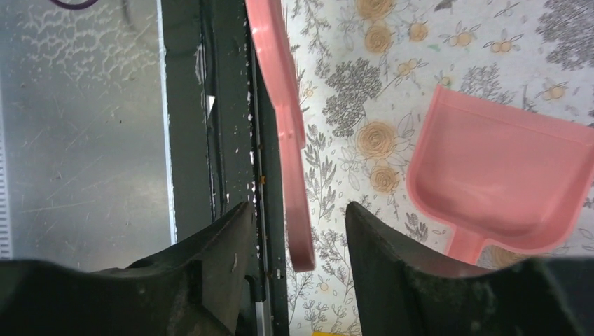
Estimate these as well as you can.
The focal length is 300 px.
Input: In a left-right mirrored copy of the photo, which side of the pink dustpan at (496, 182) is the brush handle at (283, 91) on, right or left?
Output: right
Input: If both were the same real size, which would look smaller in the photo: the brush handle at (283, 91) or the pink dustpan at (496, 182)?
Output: the pink dustpan
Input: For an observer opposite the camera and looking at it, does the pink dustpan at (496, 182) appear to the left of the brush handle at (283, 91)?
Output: yes
